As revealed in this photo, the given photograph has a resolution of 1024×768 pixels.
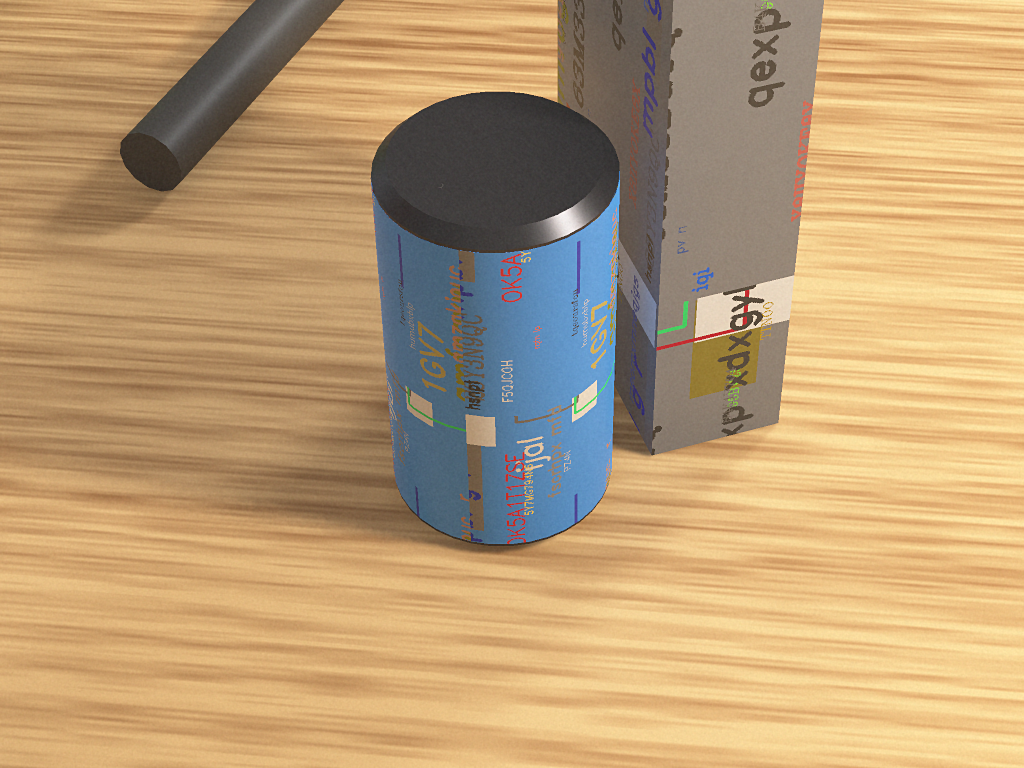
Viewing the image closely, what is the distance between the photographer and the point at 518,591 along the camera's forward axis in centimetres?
59.6

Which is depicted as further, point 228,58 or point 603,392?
point 228,58

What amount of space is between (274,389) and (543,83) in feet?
0.60

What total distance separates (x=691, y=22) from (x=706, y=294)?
9.6 centimetres

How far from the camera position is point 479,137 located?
550 millimetres

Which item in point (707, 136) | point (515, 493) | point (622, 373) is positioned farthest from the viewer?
point (622, 373)

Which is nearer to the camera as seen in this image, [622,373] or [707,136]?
[707,136]

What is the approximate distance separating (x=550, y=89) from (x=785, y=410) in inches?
7.25

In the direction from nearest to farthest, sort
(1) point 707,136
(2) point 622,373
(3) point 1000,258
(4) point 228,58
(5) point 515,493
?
1. (1) point 707,136
2. (5) point 515,493
3. (2) point 622,373
4. (3) point 1000,258
5. (4) point 228,58

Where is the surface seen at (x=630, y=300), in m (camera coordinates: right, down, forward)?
(0.035, -0.025, 0.615)

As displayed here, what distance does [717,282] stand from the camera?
0.59 m

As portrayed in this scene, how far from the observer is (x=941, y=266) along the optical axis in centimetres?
69.5

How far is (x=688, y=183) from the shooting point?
0.56 metres

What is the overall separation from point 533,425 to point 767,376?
92 millimetres

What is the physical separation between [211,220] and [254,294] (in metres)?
0.04

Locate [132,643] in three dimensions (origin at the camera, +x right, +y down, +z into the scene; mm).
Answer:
(-108, 74, 585)

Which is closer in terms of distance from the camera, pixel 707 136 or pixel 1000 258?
pixel 707 136

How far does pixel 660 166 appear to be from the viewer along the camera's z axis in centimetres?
55.8

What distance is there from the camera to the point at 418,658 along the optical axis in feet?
1.90

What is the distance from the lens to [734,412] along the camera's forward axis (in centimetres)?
63.2

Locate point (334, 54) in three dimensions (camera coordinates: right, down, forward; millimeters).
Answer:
(-68, -126, 787)

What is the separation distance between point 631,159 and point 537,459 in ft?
0.29

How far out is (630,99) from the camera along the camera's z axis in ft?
1.87
